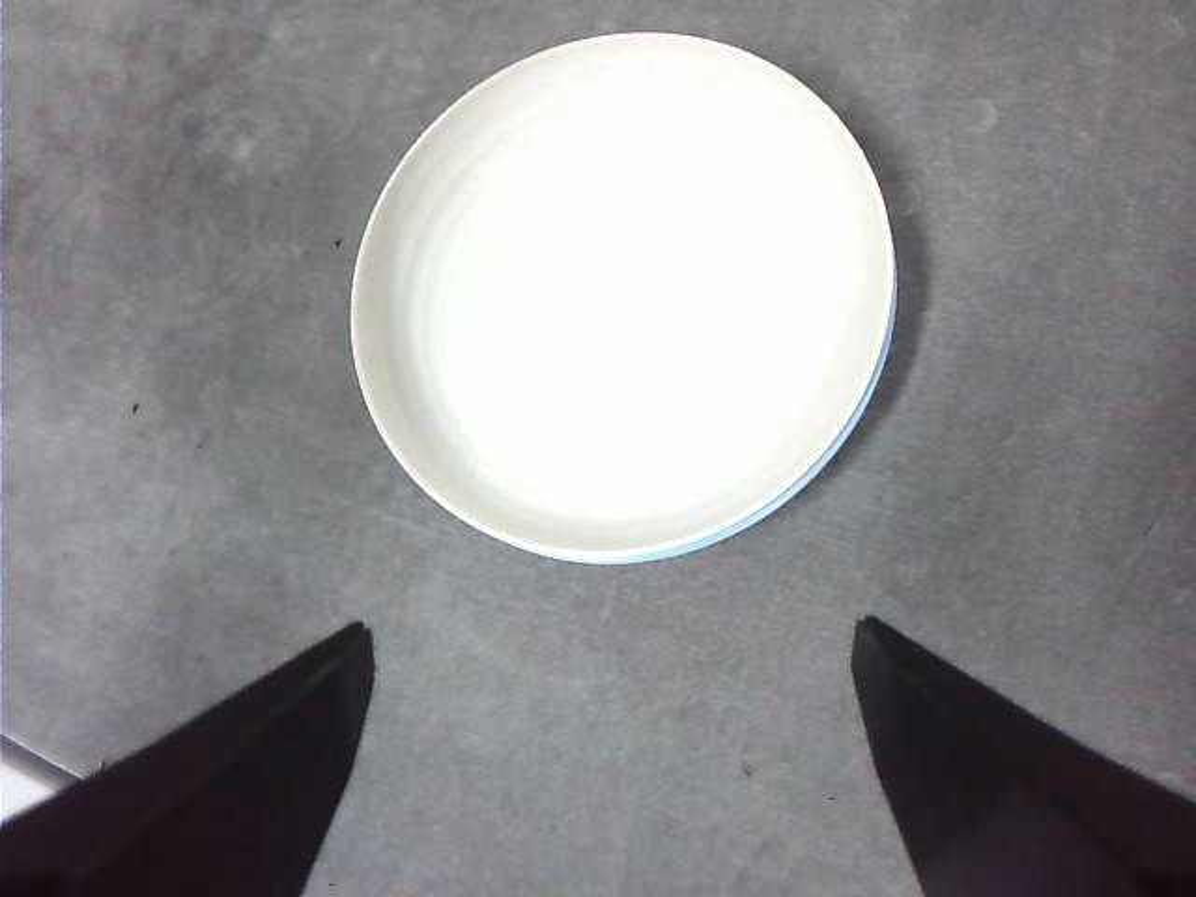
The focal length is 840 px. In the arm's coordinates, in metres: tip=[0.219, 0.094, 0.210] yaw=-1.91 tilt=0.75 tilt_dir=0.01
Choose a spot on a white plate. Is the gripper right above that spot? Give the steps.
White plate: at (625, 299)
Where the gripper would land: (776, 697)
Error right in the image ≈ -0.049 m
Error up in the image ≈ 0.152 m
Image right, in the arm's axes = (cos(yaw), sin(yaw)) = (cos(-1.91), sin(-1.91)) = (-0.333, -0.943)
Image up, in the arm's axes = (-sin(yaw), cos(yaw)) = (0.943, -0.333)
Move = error right × image right + error up × image up = -0.049 × (-0.333, -0.943) + 0.152 × (0.943, -0.333) = (0.160, -0.004) m
New position = tip + move = (0.219, 0.094) + (0.160, -0.004) = (0.379, 0.090) m
Distance to move = √(0.160² + (-0.004)²) = 0.160 m
Lined up (within 0.02 m)? 0.160 ≥ 0.02, so no
